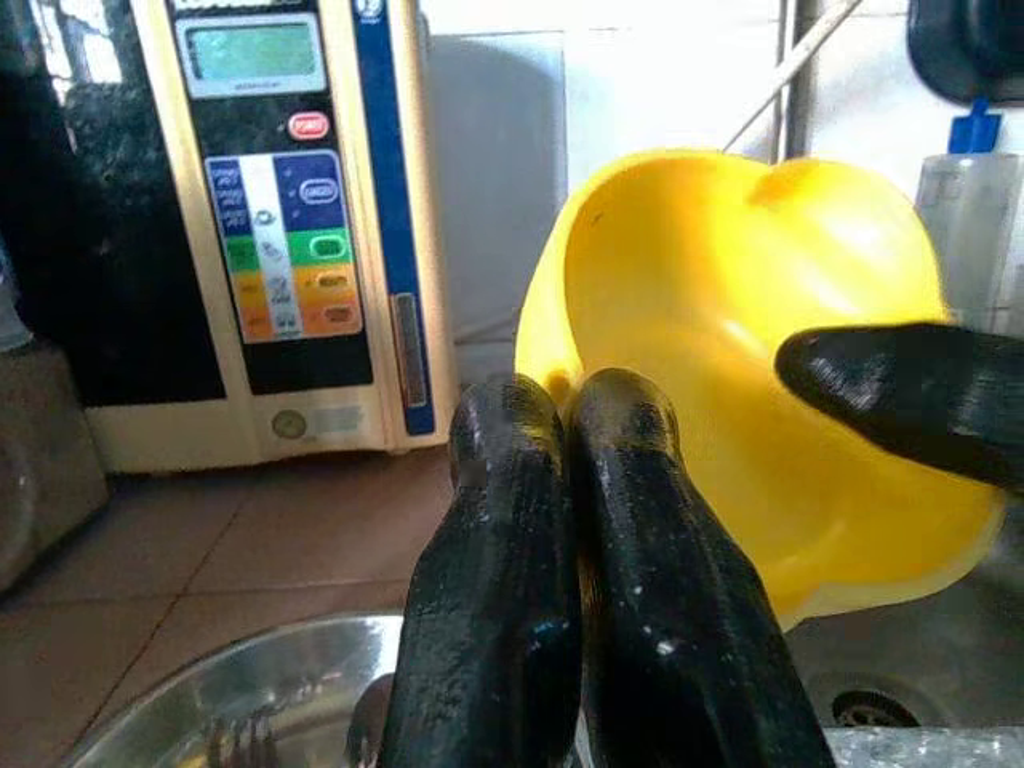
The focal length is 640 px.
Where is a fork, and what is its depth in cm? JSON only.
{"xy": [240, 744], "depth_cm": 21.3}
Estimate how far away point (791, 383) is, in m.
0.162
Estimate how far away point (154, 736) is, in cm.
20.2
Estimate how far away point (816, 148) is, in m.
0.511
